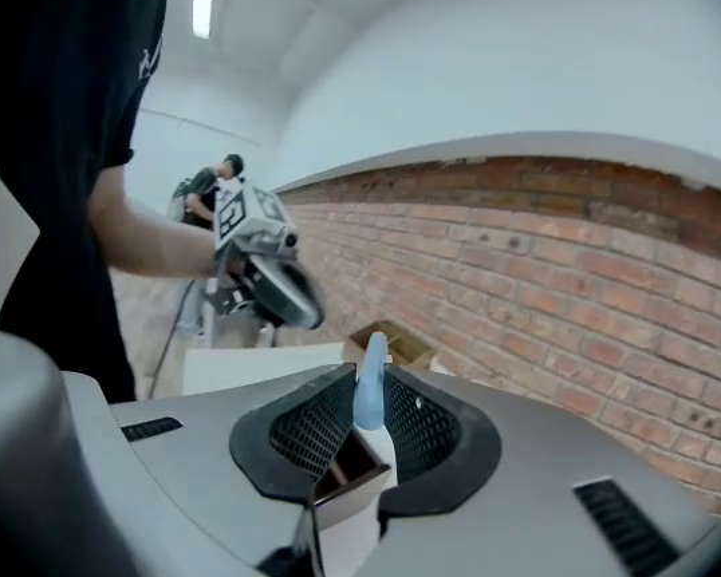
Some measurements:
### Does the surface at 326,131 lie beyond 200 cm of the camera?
no

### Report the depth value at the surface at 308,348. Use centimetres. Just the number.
55.1

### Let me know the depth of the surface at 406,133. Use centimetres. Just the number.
53.0

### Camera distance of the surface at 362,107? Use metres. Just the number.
0.748

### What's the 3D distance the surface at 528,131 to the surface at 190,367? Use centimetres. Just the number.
82.8

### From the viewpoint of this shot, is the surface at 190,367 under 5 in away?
no

